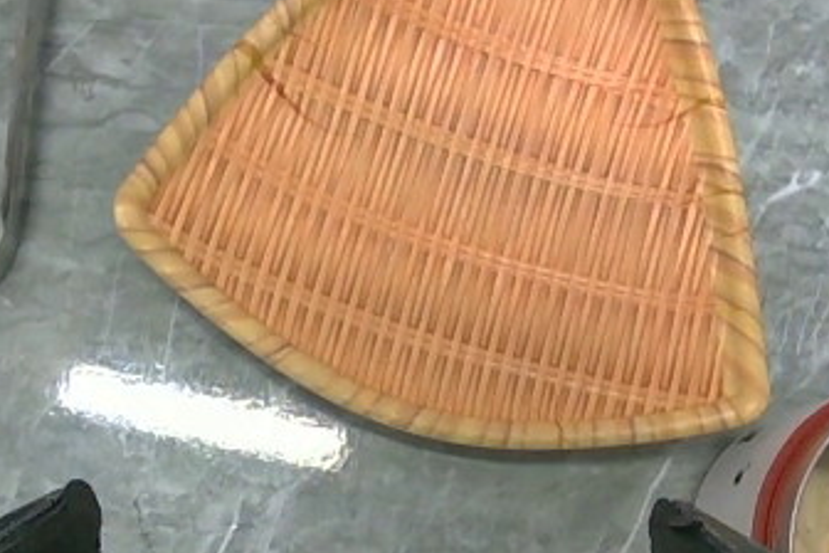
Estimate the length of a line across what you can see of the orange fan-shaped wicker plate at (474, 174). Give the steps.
Physical size ≈ 21.0 cm
Opposite edges: (164, 279), (719, 89)
Size in pixels = √((719 - 164)² + (279 - 89)²) = 587 px
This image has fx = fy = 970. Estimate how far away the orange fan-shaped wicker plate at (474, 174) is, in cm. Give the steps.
Depth = focal length · physical size / size in pixels = 970 · 21.0 / 587 = 34.7 cm
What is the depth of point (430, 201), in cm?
36.1
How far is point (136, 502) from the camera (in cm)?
34.4
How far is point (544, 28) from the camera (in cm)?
36.1
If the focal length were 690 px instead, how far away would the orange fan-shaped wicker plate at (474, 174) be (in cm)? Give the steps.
Depth = focal length · physical size / size in pixels = 690 · 21.0 / 587 = 24.7 cm
